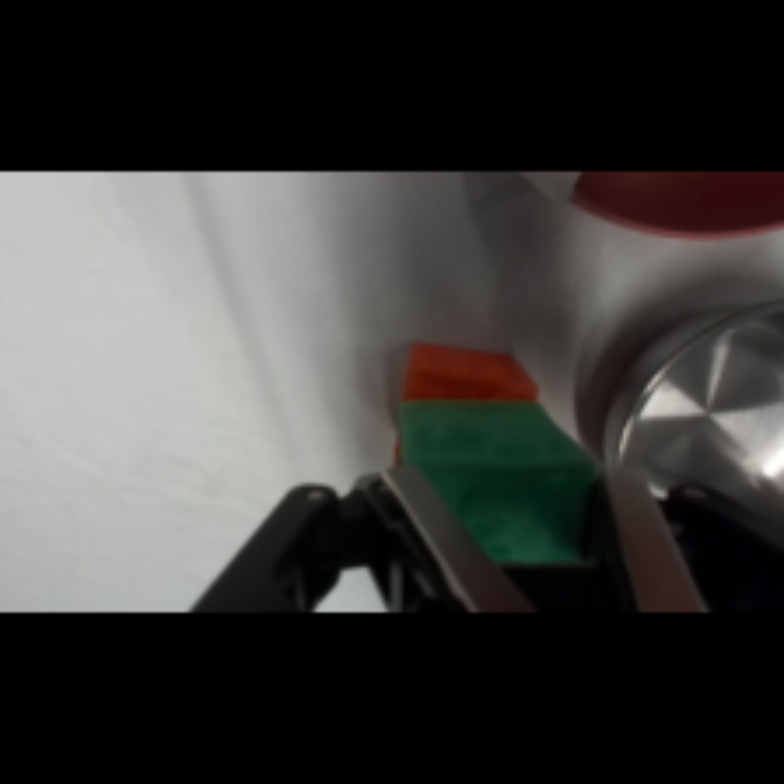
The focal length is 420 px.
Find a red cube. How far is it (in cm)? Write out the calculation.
Pixel: (463, 372)
Edge pixels: (407, 372), (526, 372)
Span in pixels = 526 - 407 = 119 px
Real span ≈ 5.6 cm
Depth = focal length * real span / span in pixels = 420 * 5.6 / 119 = 19.8 cm
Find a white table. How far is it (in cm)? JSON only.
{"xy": [176, 351], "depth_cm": 23.2}
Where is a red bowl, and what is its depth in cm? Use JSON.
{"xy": [684, 197], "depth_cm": 16.1}
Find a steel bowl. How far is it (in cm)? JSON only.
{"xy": [708, 411], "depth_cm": 22.0}
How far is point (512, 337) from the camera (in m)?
0.218
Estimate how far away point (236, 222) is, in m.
0.210
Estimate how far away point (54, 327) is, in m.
0.233
